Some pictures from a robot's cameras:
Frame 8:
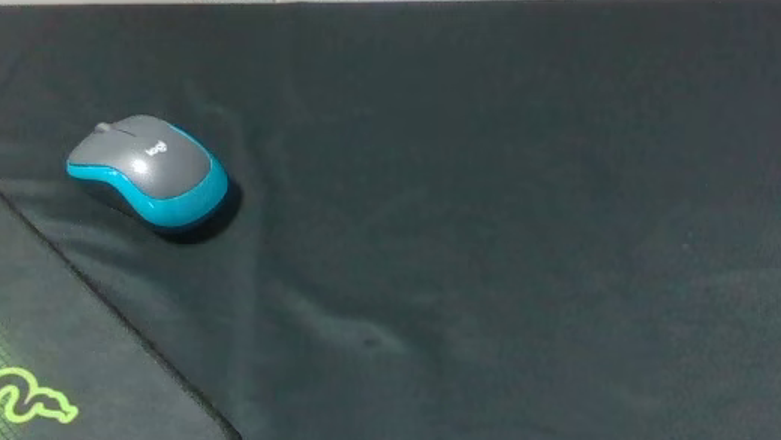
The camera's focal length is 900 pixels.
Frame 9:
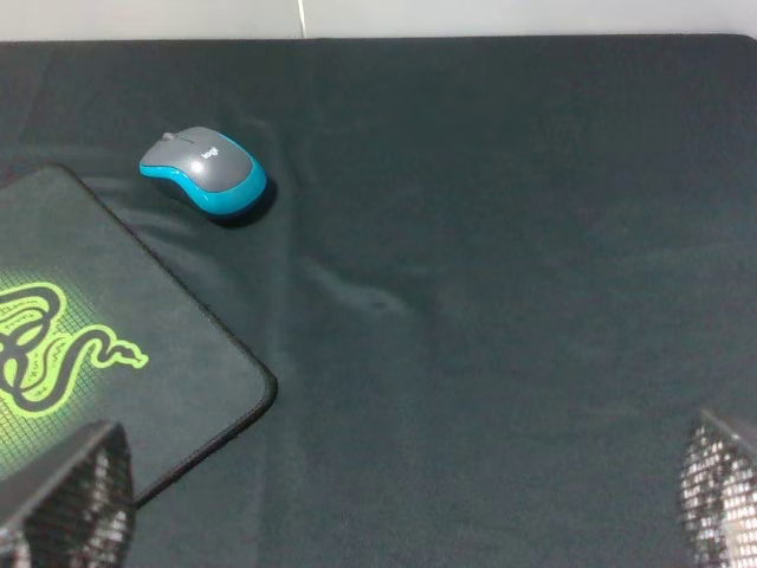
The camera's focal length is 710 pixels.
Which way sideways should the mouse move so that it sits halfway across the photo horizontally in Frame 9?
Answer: right
